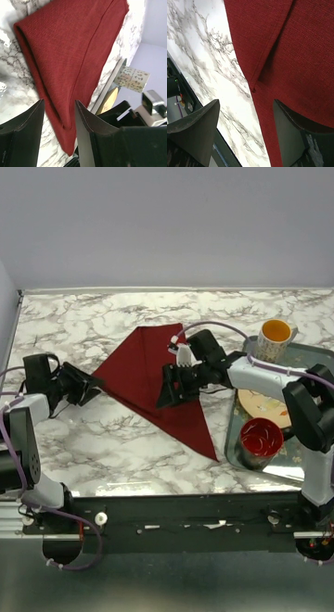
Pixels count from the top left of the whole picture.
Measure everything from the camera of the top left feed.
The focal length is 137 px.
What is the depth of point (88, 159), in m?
0.07
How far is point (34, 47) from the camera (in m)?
0.14
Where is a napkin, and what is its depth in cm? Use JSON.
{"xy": [74, 45], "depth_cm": 21.9}
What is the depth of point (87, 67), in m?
0.31
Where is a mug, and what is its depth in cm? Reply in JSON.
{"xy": [131, 78], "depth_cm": 53.4}
